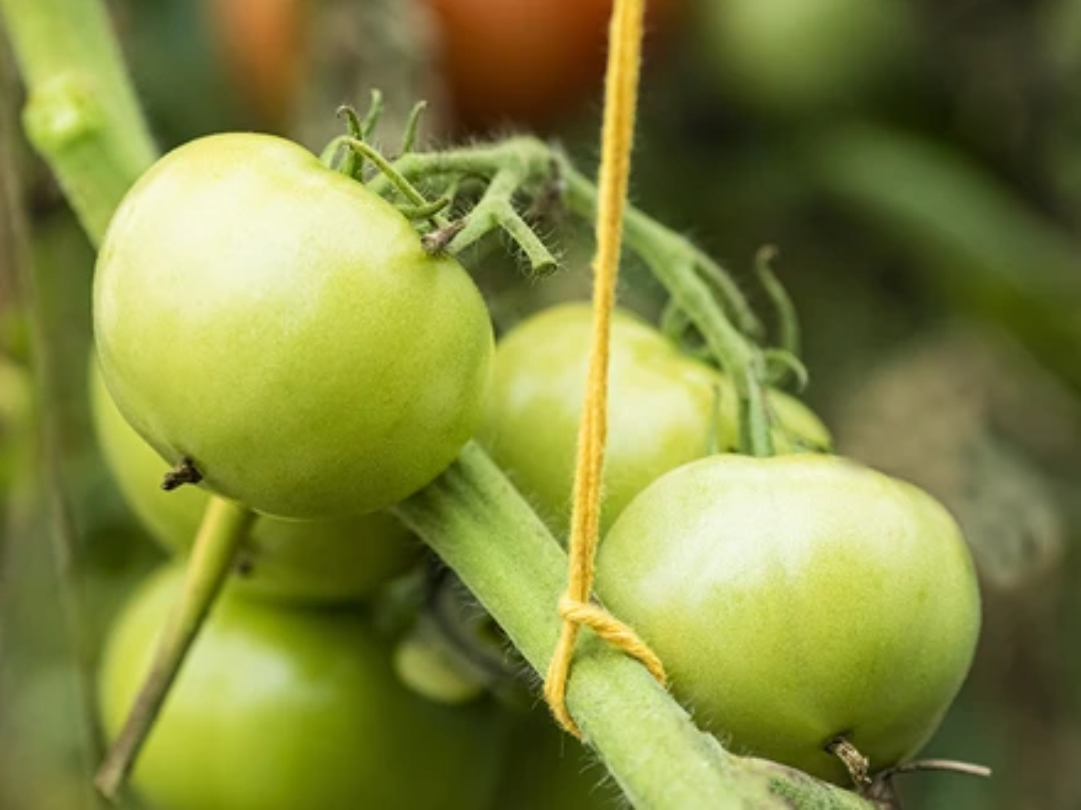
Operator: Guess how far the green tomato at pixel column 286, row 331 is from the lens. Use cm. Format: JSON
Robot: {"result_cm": 36}
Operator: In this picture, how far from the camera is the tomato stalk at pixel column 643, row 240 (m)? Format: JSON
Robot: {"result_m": 0.42}
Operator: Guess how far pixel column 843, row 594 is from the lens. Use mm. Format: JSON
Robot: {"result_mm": 366}
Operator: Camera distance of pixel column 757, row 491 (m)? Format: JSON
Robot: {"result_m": 0.37}
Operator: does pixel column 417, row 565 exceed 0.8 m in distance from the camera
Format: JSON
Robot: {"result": false}
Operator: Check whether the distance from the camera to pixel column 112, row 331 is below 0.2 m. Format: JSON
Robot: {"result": false}
